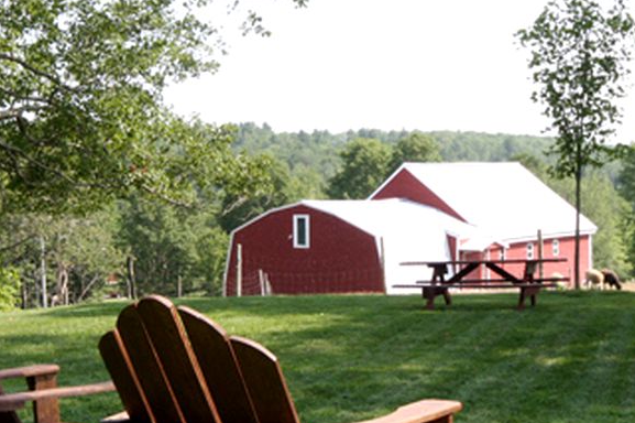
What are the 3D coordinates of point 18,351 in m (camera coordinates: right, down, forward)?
(-3.12, 1.49, 10.58)

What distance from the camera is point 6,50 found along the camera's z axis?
19.6m

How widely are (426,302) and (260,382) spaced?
12499 mm

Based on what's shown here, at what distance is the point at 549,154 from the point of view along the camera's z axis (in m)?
24.6

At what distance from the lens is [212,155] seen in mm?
20008

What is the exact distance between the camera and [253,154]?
22109 millimetres

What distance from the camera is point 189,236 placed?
78.7m

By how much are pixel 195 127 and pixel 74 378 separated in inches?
466

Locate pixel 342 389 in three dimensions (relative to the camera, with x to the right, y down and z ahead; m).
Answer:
(0.22, 1.47, 8.00)

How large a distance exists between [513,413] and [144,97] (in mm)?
13750

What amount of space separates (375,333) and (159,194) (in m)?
8.73

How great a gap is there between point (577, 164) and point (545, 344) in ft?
41.5

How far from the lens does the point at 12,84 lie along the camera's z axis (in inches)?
773

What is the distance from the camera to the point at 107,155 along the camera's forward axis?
19012 mm

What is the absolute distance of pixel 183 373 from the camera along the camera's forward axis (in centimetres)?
309

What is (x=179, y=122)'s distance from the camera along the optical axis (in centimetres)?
1977

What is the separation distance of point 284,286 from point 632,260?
4009 centimetres

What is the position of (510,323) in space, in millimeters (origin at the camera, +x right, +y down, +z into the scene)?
(2584, 1498, 12754)
